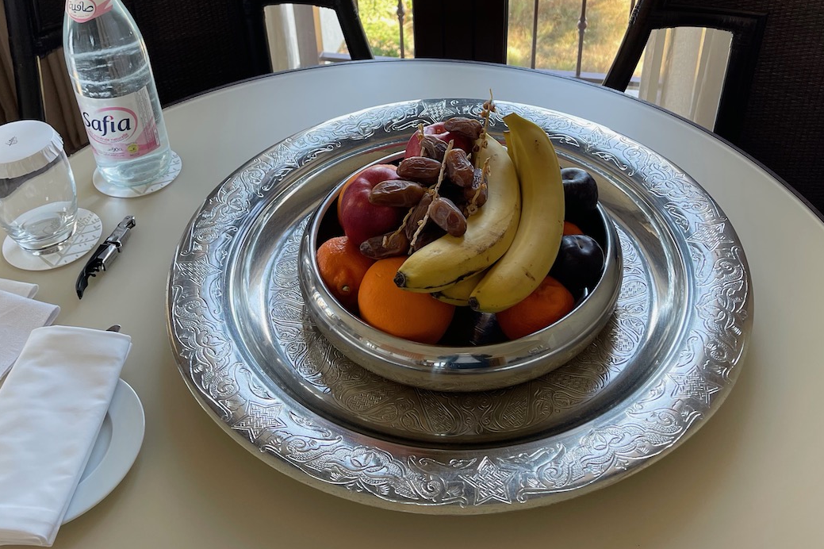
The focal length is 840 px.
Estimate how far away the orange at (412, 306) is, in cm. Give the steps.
Edge pixels: (366, 270), (439, 341)
Physical span ≈ 8.3 cm
Span in the image = √((439 - 366)² + (341 - 270)²) = 102 px
Depth = focal length × physical span / span in the image = 840 × 8.3 / 102 = 68.4 cm
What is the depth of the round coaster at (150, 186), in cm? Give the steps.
Edge pixels: (94, 186), (182, 164)
Physical span ≈ 10.7 cm
Span in the image = √((182 - 94)² + (186 - 164)²) = 91 px
Depth = focal length × physical span / span in the image = 840 × 10.7 / 91 = 98.8 cm
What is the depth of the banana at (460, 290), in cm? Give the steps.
Edge pixels: (433, 296), (488, 270)
Physical span ≈ 5.0 cm
Span in the image = √((488 - 433)² + (296 - 270)²) = 61 px
Depth = focal length × physical span / span in the image = 840 × 5.0 / 61 = 68.9 cm
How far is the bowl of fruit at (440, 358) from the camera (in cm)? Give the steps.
Edge pixels: (297, 273), (619, 293)
Physical span ≈ 27.2 cm
Span in the image = √((619 - 297)² + (293 - 273)²) = 323 px
Depth = focal length × physical span / span in the image = 840 × 27.2 / 323 = 70.7 cm
